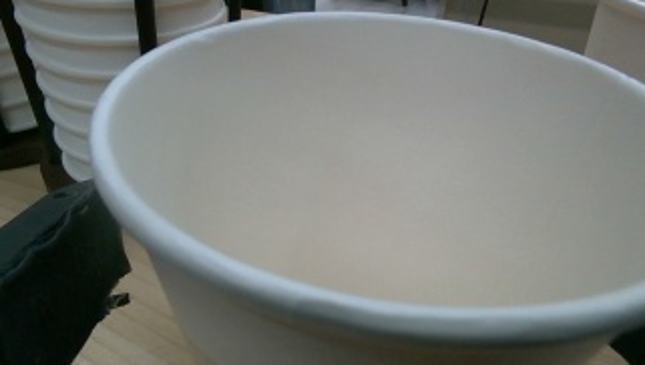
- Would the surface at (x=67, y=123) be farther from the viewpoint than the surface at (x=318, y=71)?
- yes
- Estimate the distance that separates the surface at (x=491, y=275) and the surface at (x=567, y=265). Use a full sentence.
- In the real scene, the surface at (x=491, y=275) and the surface at (x=567, y=265) are separated by 0.020 meters, point to point.
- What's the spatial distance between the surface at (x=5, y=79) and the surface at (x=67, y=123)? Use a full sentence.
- Going straight from the surface at (x=5, y=79) to the surface at (x=67, y=123) covers 0.060 meters.
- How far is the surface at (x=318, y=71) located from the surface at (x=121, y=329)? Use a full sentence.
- The real-world distance between the surface at (x=318, y=71) and the surface at (x=121, y=329) is approximately 0.117 meters.
